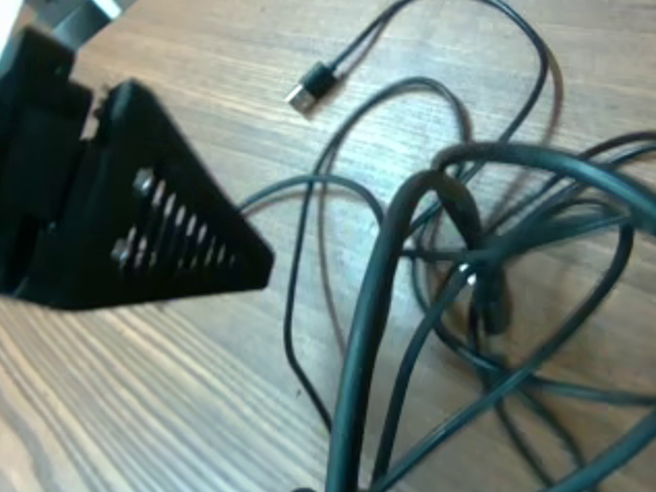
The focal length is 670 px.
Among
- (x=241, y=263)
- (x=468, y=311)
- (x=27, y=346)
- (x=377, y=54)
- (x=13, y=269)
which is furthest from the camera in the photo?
(x=27, y=346)

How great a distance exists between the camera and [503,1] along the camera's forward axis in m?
0.329

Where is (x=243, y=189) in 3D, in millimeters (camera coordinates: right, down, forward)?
(-48, -32, 388)

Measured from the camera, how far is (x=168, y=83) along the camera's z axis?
0.462 meters

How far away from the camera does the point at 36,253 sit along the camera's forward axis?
0.563ft

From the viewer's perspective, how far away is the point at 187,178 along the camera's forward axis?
20.1 centimetres

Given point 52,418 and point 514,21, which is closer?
point 514,21

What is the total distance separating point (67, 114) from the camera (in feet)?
0.576

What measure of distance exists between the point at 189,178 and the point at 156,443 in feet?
0.695

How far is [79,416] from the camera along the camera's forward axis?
40.5cm

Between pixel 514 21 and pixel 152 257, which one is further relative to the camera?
pixel 514 21

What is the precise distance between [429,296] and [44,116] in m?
0.182

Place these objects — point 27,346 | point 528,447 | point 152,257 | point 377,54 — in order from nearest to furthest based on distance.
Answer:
point 152,257 < point 528,447 < point 377,54 < point 27,346

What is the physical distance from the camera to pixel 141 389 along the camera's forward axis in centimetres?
38.2

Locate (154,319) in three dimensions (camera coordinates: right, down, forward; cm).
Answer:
(-10.2, 4.4, 39.5)

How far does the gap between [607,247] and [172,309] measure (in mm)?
239

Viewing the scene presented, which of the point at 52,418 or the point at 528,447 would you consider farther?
the point at 52,418

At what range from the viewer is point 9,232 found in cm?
16.6

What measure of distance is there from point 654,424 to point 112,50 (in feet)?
1.483

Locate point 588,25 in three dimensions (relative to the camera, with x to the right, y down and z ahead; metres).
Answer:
(0.116, -0.097, 0.299)

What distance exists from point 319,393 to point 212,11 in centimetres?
28.2

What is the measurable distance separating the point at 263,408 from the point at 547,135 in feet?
0.605

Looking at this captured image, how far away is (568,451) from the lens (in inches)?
9.65
